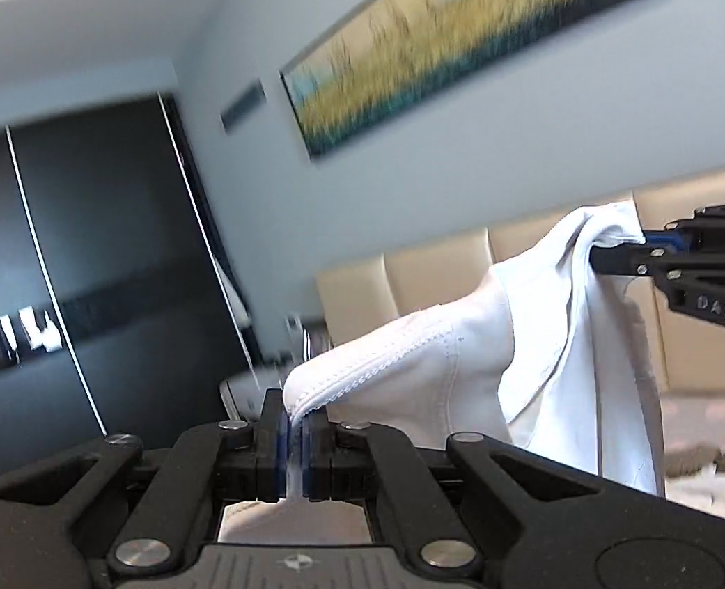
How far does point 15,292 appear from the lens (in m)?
2.07

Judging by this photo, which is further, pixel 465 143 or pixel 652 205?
pixel 465 143

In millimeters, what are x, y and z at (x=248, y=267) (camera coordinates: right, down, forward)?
(-565, -133, 2551)

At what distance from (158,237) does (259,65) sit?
105.9cm

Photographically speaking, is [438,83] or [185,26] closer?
[438,83]

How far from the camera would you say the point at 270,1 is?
1.87 m

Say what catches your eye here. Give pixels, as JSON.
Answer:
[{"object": "white shirt", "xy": [441, 369]}]

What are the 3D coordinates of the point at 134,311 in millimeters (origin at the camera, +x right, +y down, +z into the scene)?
(-1123, 91, 2403)

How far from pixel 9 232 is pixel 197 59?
51.21 inches

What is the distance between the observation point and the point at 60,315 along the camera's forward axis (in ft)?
7.16

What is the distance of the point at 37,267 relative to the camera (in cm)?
215.9

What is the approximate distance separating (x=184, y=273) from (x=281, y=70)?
118.8 cm

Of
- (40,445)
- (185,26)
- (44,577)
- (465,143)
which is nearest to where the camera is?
(44,577)

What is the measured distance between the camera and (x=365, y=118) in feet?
5.67

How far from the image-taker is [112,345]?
2.30m

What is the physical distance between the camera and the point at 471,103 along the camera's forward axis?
1.41 metres

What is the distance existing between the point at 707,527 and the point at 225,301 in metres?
2.74

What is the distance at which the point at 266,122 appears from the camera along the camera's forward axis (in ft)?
6.97
